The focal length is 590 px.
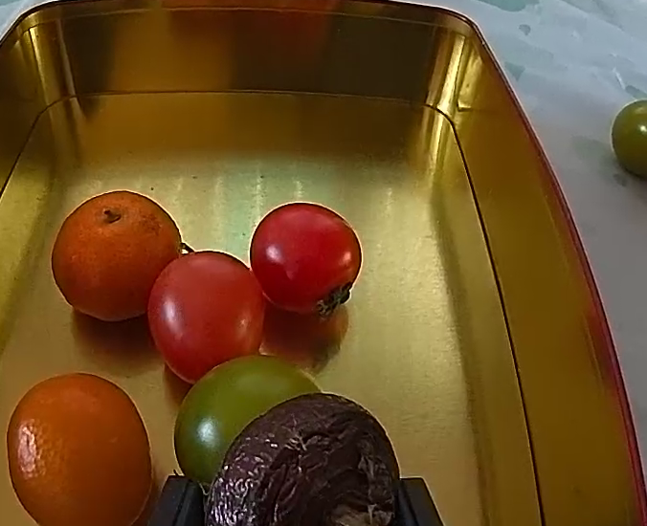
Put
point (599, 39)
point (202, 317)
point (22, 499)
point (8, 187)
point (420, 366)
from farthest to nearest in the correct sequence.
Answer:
point (599, 39) > point (8, 187) > point (420, 366) > point (202, 317) > point (22, 499)

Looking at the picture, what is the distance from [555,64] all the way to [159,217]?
9.68 inches

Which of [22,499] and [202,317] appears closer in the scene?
[22,499]

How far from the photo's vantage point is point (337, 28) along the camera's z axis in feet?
0.72

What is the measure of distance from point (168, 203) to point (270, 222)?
0.178 ft

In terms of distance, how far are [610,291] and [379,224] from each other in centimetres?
8.7

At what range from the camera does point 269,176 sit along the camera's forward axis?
0.21 meters

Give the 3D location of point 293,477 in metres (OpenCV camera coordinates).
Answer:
(-0.005, 0.037, 0.098)

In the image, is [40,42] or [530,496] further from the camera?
[40,42]

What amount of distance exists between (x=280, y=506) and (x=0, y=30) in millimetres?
315

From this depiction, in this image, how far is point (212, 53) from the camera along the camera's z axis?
22.5cm

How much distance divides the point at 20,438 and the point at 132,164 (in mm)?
126

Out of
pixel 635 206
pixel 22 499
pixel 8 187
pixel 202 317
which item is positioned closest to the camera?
pixel 22 499

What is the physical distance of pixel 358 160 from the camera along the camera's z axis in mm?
223

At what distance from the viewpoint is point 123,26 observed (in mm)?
211

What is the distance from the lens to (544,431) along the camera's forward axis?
0.476ft

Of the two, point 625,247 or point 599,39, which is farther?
point 599,39

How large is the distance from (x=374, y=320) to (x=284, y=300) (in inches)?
1.22

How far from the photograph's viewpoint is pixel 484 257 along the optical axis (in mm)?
198

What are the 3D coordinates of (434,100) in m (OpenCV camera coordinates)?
(0.047, -0.070, 0.244)

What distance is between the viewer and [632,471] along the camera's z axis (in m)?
0.10

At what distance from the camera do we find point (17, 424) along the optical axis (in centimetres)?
11.3

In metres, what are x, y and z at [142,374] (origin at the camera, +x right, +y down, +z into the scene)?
(-0.050, 0.030, 0.157)
